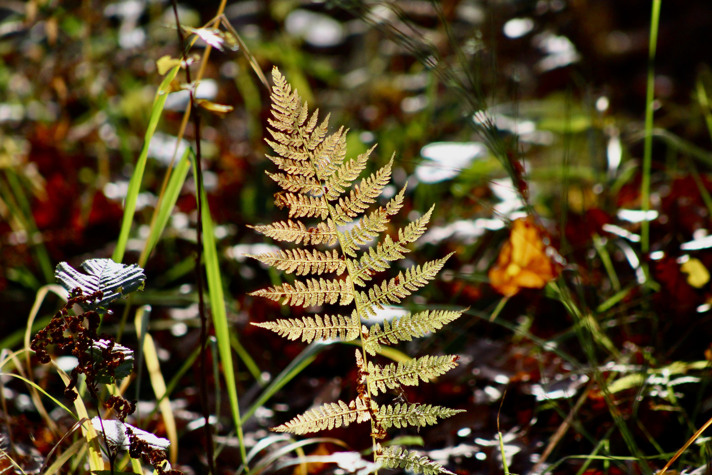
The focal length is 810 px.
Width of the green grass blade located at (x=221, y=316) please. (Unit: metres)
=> 0.007m
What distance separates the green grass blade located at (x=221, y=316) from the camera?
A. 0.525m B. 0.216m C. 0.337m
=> A
